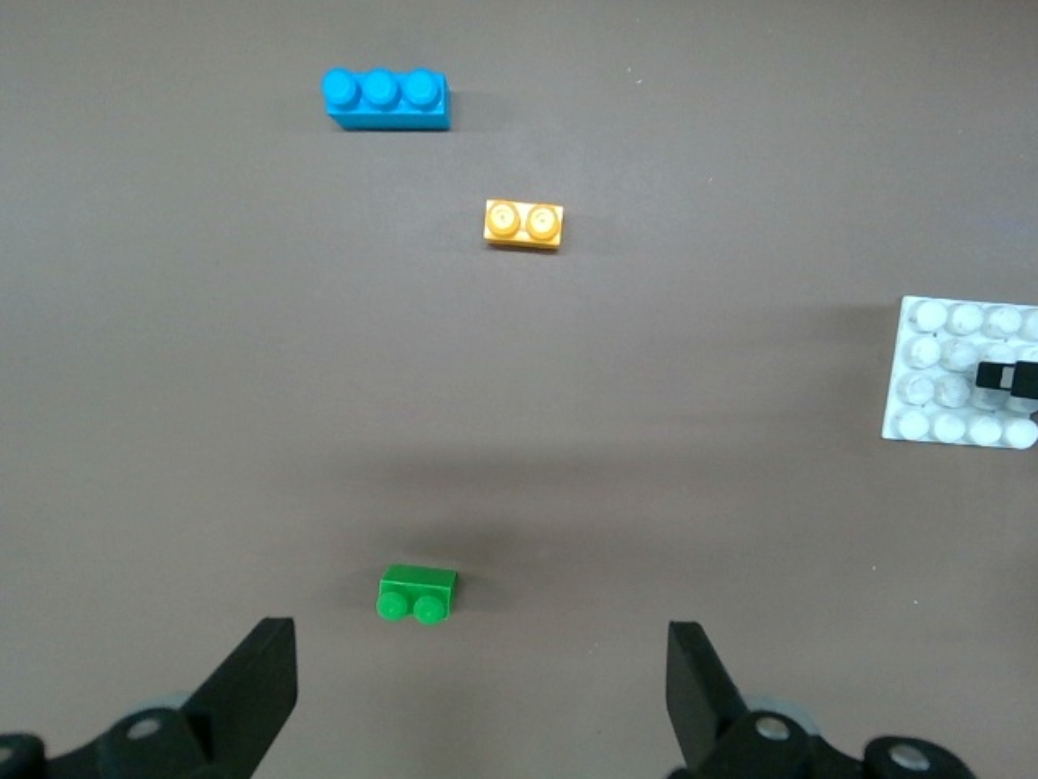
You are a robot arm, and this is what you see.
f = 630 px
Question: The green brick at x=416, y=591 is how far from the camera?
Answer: about 0.545 m

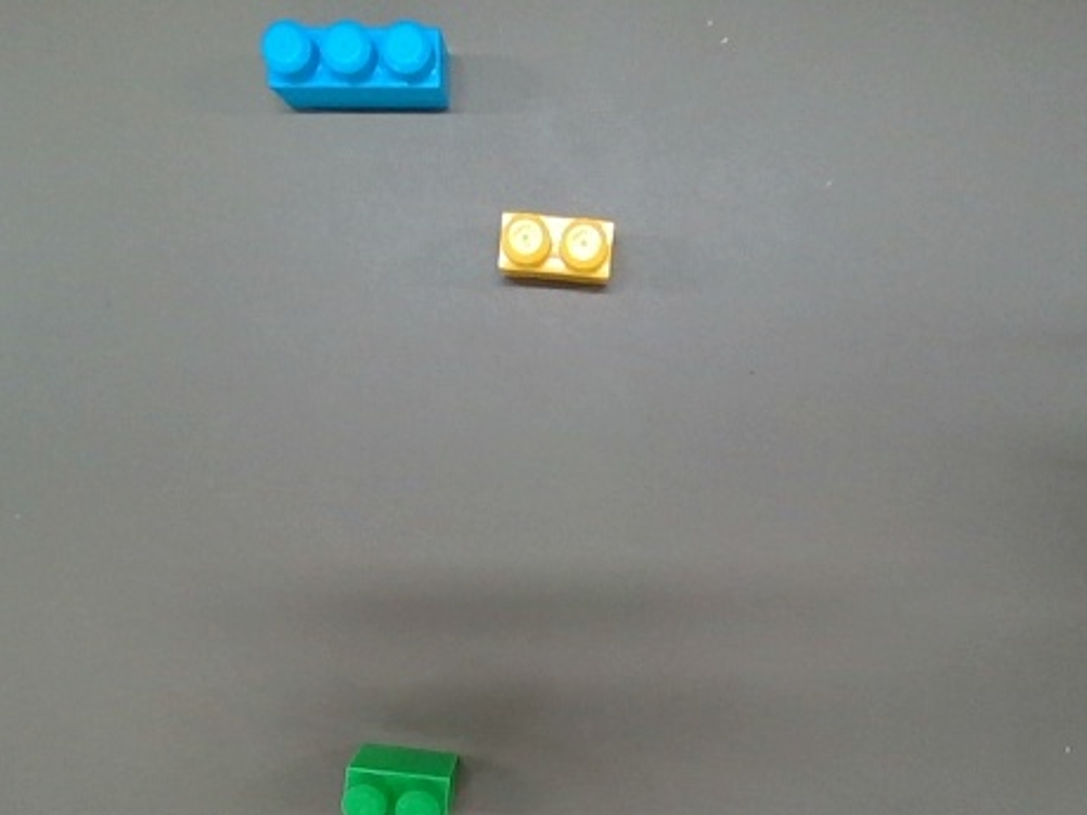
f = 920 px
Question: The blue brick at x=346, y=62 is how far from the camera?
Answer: about 0.478 m

